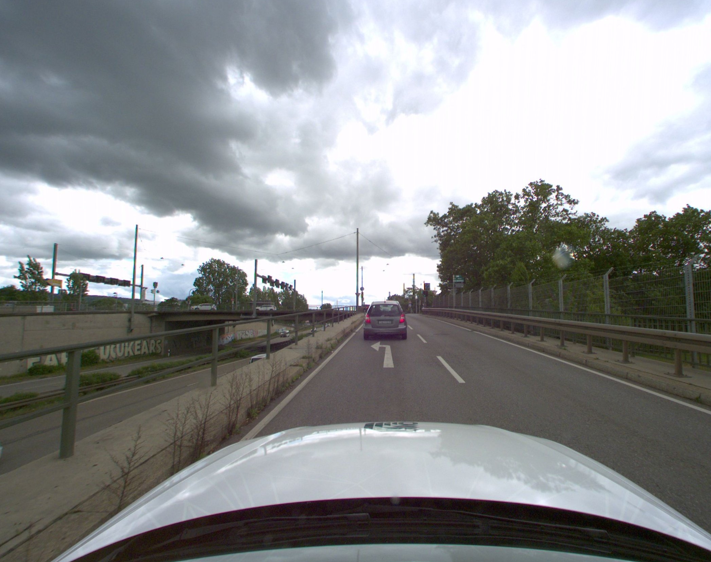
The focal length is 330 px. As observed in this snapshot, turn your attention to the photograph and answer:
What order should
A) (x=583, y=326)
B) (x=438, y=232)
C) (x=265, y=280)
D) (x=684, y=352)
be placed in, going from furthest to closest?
(x=265, y=280) → (x=438, y=232) → (x=583, y=326) → (x=684, y=352)

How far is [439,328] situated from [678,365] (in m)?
12.0

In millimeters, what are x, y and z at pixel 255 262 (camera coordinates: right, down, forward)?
(-14777, -2682, 52118)

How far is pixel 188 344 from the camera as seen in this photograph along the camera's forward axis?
60.4m

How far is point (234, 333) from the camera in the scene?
8232 centimetres

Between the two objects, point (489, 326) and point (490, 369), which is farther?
point (489, 326)

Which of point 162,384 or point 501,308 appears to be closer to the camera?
point 501,308

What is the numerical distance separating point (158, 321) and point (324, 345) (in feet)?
170

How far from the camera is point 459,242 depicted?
29568 millimetres

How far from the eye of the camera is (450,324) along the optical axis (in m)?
20.8

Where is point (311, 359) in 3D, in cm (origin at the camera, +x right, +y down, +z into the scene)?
(-99, 186, 796)

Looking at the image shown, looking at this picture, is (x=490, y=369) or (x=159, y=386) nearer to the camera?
(x=490, y=369)

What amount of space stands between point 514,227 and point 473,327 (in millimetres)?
24291

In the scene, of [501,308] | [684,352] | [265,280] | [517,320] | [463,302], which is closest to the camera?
[684,352]

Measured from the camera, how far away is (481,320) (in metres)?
19.5

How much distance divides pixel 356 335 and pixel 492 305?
8858mm

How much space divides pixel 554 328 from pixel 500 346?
5.65ft

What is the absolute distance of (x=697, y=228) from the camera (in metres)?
44.1

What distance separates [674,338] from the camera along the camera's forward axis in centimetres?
545

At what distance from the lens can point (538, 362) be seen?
760cm

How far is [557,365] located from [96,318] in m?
50.0

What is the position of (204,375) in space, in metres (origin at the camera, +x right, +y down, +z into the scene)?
(-13.32, 8.42, 30.69)

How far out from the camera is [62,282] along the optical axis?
52.7 metres
